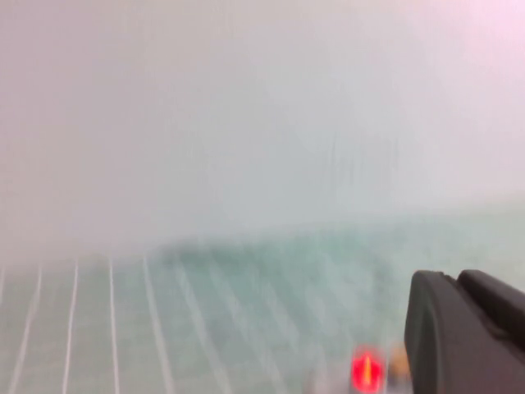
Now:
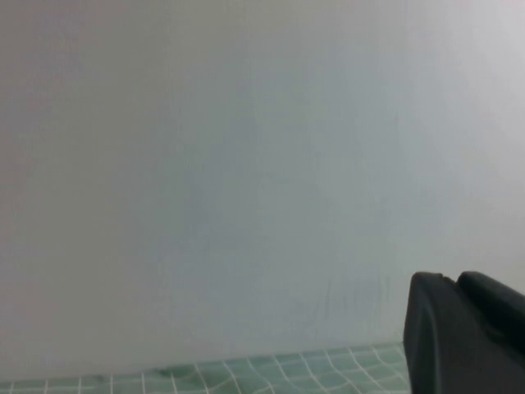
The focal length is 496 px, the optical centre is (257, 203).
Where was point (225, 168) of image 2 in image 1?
[208, 15]
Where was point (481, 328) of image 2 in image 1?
on the gripper
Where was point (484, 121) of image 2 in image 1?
out of view
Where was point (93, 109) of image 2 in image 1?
out of view
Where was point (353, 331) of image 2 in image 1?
[357, 203]
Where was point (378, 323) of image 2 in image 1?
[383, 194]
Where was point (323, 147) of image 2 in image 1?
out of view
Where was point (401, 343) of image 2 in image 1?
[408, 214]
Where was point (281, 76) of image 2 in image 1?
out of view
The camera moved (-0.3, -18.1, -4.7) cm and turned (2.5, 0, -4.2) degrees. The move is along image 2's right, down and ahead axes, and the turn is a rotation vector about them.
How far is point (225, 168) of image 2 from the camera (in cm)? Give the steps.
Same point in image 1: (208, 15)
Lens distortion: small
With the camera's turn undone = (208, 15) rotated by (-2.5, 0, 4.2) degrees = (222, 36)
Parallax in y = 36 - 168 = -132 px
Pixels from centre = 36 - 203 = -167 px
Depth = (focal length * move down - pixels from centre * move ahead) / parallax = (496 * (-18.1) - (-167) * (-4.7)) / (-132) = (-8977.6 - 784.9) / (-132) = -9762.5 / (-132) = 74.0 cm
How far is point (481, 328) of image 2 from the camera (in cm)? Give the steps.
Same point in image 1: it moves with the camera, so can't triangulate
Depth ~ 8.7 cm
